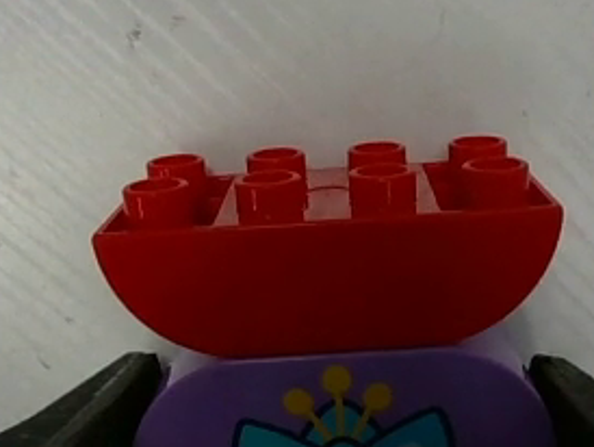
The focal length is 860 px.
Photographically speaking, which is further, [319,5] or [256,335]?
[319,5]

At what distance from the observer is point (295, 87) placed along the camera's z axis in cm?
14.3

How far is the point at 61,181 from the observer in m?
0.148

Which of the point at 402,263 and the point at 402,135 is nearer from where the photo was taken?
the point at 402,263

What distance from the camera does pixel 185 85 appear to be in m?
0.143

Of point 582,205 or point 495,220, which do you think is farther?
point 582,205

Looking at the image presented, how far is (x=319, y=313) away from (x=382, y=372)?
0.012 meters

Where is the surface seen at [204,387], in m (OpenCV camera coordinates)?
(-0.012, 0.022, 0.116)

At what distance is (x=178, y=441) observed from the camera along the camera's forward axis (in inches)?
4.64

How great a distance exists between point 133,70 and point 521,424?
8.3 cm

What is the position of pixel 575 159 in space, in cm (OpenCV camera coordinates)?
(4.8, -1.1, 14.4)

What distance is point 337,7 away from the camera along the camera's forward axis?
5.49 inches

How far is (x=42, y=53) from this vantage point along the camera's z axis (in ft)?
0.468

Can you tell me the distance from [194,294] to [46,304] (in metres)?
0.049

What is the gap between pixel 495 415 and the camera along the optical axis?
0.114 meters

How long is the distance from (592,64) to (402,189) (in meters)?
0.049

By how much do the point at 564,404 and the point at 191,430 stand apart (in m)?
0.052

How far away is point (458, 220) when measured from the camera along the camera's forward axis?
4.30 inches

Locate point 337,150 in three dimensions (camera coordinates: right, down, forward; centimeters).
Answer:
(0.7, -1.2, 14.5)

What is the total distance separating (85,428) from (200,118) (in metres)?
0.057

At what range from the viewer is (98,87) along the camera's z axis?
0.144m
